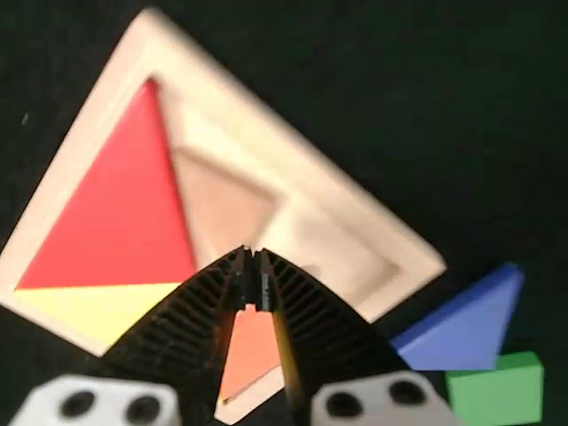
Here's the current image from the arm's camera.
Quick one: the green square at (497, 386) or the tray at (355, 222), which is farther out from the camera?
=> green square
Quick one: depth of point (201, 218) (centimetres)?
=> 13.9
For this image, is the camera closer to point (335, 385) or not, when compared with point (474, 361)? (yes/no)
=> Yes.
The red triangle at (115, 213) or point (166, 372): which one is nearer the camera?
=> point (166, 372)
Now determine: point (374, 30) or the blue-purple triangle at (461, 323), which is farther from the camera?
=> blue-purple triangle at (461, 323)
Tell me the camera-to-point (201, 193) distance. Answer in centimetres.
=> 13.4
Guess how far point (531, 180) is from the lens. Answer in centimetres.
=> 12.6
